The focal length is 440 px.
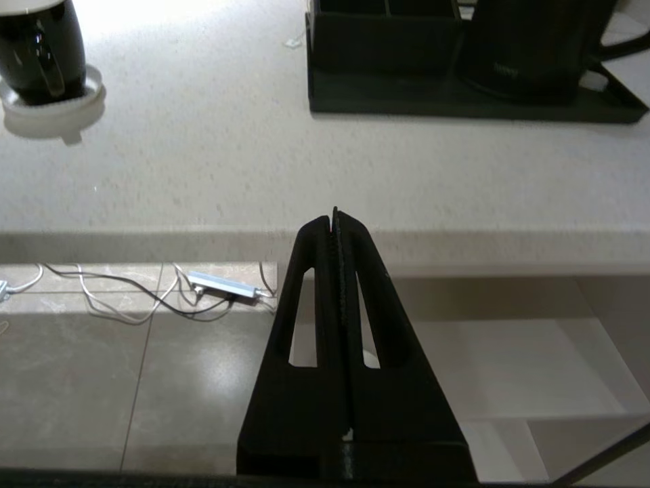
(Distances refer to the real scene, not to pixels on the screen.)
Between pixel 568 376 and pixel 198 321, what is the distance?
0.952m

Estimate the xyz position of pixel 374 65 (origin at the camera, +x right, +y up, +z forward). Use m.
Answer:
(0.054, 0.202, 0.495)

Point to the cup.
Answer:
(28, 51)

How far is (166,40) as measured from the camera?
20.37 inches

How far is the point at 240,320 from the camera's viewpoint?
1.292 meters

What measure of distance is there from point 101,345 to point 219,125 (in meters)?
1.038

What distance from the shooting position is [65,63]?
39.2cm

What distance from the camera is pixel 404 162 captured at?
15.60 inches

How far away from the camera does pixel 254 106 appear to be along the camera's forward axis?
43.2 centimetres

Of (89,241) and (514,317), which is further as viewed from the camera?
(514,317)

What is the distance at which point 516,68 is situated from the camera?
46.9 cm

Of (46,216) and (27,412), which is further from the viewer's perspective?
(27,412)

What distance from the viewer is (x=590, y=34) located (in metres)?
0.457

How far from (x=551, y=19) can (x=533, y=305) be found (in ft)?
1.604

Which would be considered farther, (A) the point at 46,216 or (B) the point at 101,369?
(B) the point at 101,369

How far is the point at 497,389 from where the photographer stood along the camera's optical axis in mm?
672

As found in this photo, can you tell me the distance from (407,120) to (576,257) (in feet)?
0.653

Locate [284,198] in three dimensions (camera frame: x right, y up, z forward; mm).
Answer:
(-34, 36, 348)
